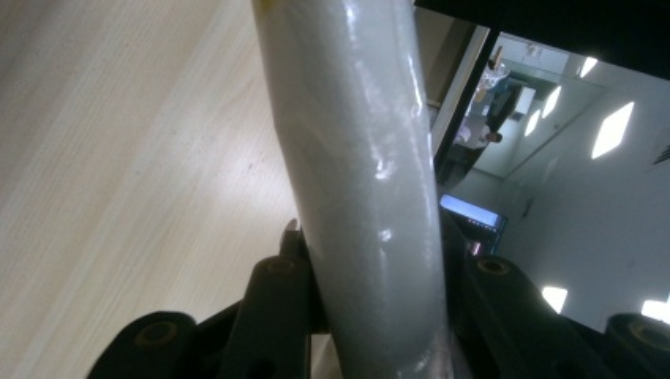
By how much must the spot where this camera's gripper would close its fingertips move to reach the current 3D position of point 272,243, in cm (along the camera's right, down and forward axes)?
(-9.6, 7.1, 37.4)

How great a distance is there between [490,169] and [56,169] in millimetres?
3633

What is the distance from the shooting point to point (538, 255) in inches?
125.58

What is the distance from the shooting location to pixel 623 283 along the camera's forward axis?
2.71m

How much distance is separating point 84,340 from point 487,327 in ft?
0.89

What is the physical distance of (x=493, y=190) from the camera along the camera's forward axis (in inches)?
133.02

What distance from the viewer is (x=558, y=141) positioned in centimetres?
316.6

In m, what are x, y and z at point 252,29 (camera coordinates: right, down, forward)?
(-0.065, -0.126, 0.268)

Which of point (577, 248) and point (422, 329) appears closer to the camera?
point (422, 329)

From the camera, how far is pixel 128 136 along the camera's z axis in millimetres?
202

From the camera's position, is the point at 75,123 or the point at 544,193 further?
the point at 544,193

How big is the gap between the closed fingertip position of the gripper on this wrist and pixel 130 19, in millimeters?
161

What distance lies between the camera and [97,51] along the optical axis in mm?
167

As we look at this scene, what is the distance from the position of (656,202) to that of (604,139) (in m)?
0.67

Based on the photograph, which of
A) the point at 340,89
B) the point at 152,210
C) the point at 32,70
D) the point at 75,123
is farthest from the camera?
the point at 152,210

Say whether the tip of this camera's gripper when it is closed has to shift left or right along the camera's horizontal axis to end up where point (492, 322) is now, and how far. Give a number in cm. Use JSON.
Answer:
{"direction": "right", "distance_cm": 1.9}

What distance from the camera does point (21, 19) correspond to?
13.6 centimetres

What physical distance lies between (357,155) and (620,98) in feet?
12.80

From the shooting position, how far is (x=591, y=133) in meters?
3.06

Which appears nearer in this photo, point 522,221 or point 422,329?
point 422,329

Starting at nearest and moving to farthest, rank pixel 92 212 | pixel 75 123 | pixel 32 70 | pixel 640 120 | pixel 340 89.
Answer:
pixel 340 89
pixel 32 70
pixel 75 123
pixel 92 212
pixel 640 120

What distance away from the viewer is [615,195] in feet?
9.57

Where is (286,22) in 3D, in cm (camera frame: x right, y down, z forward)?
(-0.8, -2.9, 6.0)

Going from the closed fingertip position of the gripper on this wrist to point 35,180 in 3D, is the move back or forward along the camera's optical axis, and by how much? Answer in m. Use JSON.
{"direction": "forward", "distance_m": 0.051}

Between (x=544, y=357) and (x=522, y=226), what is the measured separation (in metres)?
3.70

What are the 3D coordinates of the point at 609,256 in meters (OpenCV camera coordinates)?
(2.302, 0.564, 2.854)

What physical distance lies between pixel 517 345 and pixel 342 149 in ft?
0.14
